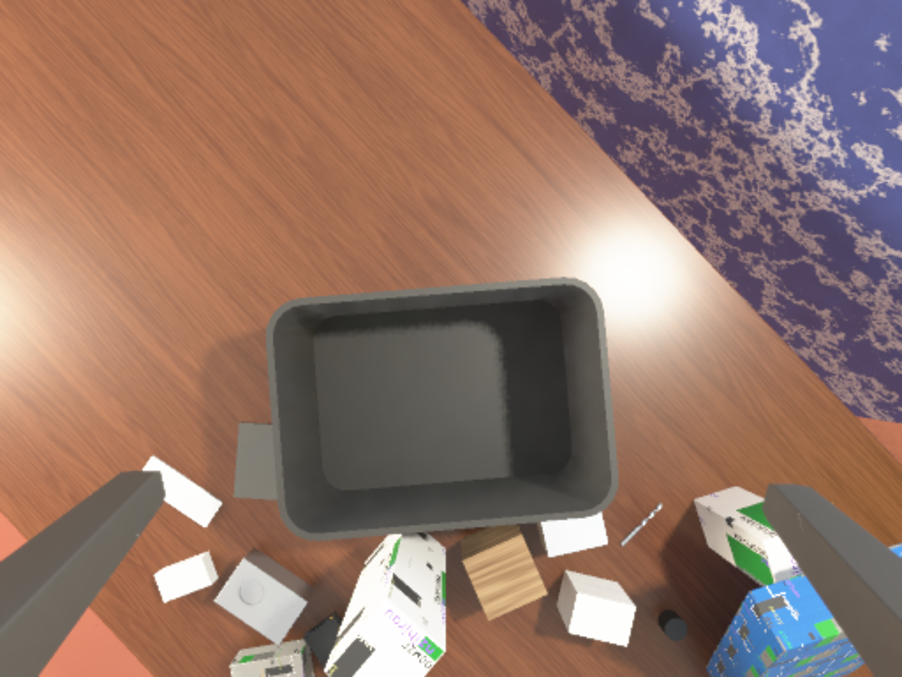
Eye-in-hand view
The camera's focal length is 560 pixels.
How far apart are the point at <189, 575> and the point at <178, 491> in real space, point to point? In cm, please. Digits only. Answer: 8.0
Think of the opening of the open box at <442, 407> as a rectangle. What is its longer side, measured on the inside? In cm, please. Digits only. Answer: 24.6
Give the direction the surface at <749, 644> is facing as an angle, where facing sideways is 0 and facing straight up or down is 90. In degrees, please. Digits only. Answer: 0
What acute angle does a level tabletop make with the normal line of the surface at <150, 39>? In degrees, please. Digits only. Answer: 90
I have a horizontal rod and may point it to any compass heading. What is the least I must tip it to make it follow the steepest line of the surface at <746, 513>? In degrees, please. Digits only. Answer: 90
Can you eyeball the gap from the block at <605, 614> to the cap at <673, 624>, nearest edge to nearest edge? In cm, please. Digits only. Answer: 4.7
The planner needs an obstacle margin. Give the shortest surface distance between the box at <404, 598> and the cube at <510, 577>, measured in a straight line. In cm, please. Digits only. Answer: 1.7
